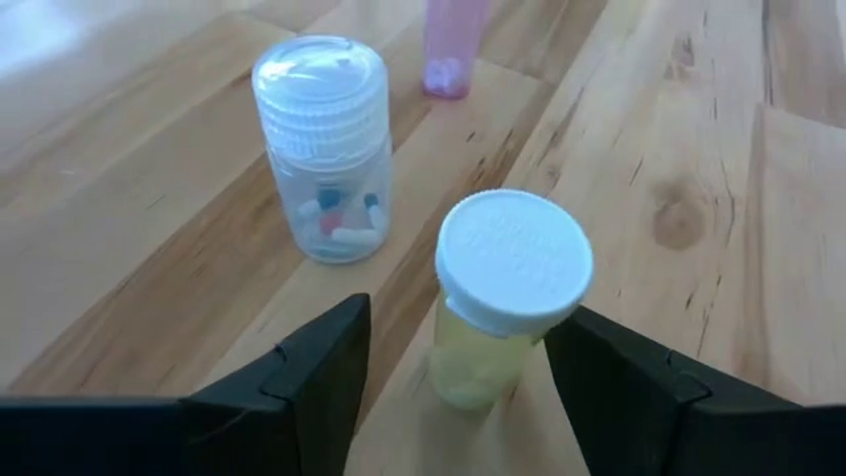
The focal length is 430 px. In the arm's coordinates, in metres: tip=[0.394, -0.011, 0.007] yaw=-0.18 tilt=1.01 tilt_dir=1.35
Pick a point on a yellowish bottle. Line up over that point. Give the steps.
Yellowish bottle: at (509, 298)
Where the gripper would land: (465, 316)
Gap right in the image ≈ 0.000 m
Gap up in the image ≈ -0.019 m, ignoring height (the point only appears above the landing spot because of the viewpoint)
Image right, in the arm's axes = (cos(yaw), sin(yaw)) = (cos(-0.18), sin(-0.18)) = (0.984, -0.179)
Image up, in the arm's axes = (-sin(yaw), cos(yaw)) = (0.179, 0.984)
Move = gap right × image right + gap up × image up = 0.000 × (0.984, -0.179) + (-0.019) × (0.179, 0.984) = (-0.003, -0.019) m
New position = tip + move = (0.394, -0.011) + (-0.003, -0.019) = (0.391, -0.030) m
Distance to move = √((-0.003)² + (-0.019)²) = 0.019 m
Lined up before moving (within 0.02 m)? 0.019 < 0.02, so yes
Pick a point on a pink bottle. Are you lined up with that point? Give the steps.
Pink bottle: at (451, 48)
Where the gripper would land: (465, 316)
Gap right in the image ≈ -0.001 m
Gap up in the image ≈ 0.116 m
Image right, in the arm's axes = (cos(yaw), sin(yaw)) = (cos(-0.18), sin(-0.18)) = (0.984, -0.179)
Image up, in the arm's axes = (-sin(yaw), cos(yaw)) = (0.179, 0.984)
Move = gap right × image right + gap up × image up = -0.001 × (0.984, -0.179) + 0.116 × (0.179, 0.984) = (0.020, 0.114) m
New position = tip + move = (0.394, -0.011) + (0.020, 0.114) = (0.414, 0.103) m
Distance to move = √(0.020² + 0.114²) = 0.116 m
Lined up (within 0.02 m)? 0.116 ≥ 0.02, so no
